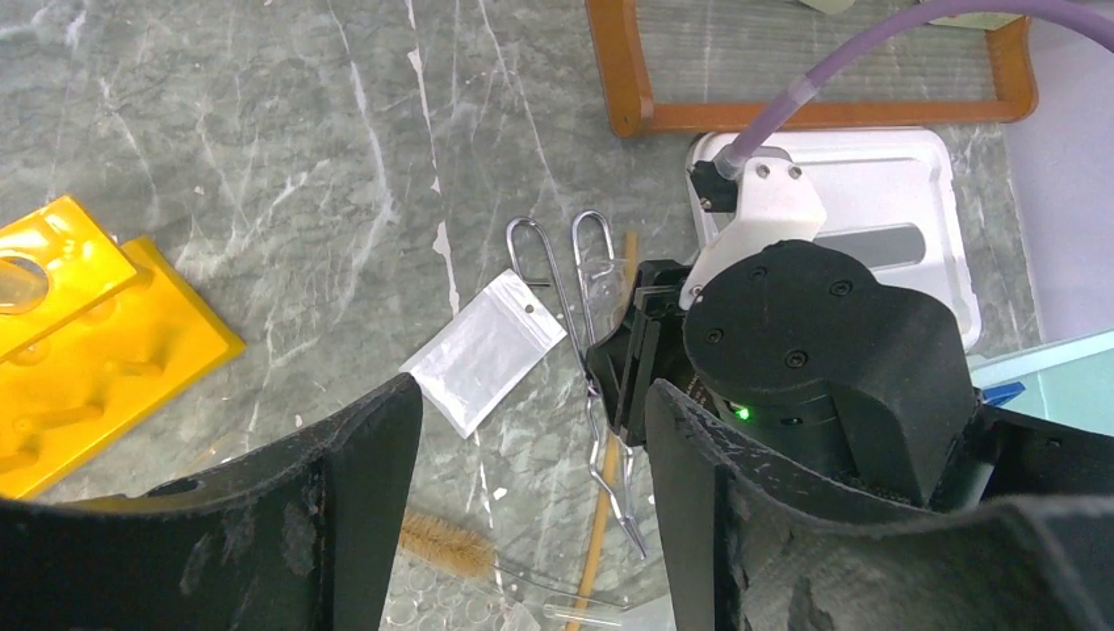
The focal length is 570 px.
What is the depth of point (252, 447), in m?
0.312
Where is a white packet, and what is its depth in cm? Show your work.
Location: (473, 362)
Edges: (433, 402), (539, 302)
Span in the image = sqrt((539 - 433)^2 + (402 - 302)^2) = 146 px
Actual span: about 9.4 cm
Depth = focal length * actual span / span in the image = 570 * 9.4 / 146 = 36.7 cm
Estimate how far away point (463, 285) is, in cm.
36.4
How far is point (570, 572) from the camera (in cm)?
37.3
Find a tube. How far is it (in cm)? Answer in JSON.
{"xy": [809, 79], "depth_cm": 21.4}
